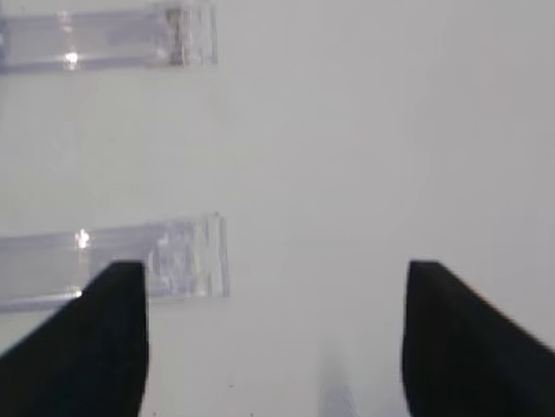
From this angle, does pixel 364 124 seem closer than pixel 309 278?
No

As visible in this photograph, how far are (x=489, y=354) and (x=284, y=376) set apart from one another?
21.9 cm

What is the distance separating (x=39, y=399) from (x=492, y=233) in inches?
11.00

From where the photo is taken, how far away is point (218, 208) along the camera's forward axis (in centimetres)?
32.6

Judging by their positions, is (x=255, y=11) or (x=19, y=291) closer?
(x=19, y=291)

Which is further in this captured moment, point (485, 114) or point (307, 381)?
point (485, 114)

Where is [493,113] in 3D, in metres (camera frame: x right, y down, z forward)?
(0.112, -0.050, 0.348)

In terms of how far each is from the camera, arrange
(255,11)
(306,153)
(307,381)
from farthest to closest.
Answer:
(255,11) → (306,153) → (307,381)

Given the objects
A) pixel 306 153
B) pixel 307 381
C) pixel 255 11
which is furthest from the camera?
pixel 255 11

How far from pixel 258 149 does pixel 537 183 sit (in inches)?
5.49

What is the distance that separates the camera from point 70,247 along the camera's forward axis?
1.040ft

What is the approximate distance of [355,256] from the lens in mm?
318

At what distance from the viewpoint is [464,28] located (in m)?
0.368

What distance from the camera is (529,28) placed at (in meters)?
0.369

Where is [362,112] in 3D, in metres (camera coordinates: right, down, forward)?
(0.044, -0.050, 0.347)

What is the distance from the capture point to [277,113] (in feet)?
1.134

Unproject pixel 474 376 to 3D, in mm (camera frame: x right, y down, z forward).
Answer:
(25, 21, 87)

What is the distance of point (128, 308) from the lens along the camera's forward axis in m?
0.108

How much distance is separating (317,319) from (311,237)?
3.9cm

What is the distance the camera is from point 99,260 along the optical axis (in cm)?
31.5

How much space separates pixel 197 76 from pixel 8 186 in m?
0.109

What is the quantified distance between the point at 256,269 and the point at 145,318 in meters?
0.194

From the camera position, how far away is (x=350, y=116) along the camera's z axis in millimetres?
346
